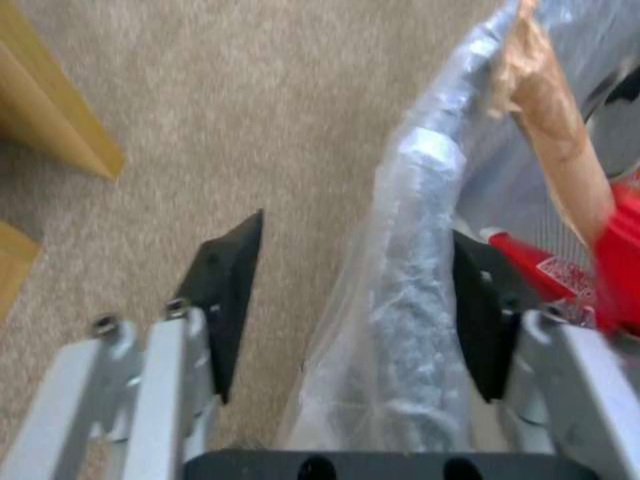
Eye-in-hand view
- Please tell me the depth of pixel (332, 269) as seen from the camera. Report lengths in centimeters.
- Around 36 centimeters.
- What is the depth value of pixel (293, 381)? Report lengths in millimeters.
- Pixel (293, 381) sits about 324 millimeters away.
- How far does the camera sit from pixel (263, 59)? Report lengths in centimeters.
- The depth is 45 centimeters.
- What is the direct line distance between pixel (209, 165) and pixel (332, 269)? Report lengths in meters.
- Looks like 0.18 meters.
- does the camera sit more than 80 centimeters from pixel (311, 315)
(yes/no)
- No
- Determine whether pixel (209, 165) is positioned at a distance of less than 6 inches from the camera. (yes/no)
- No
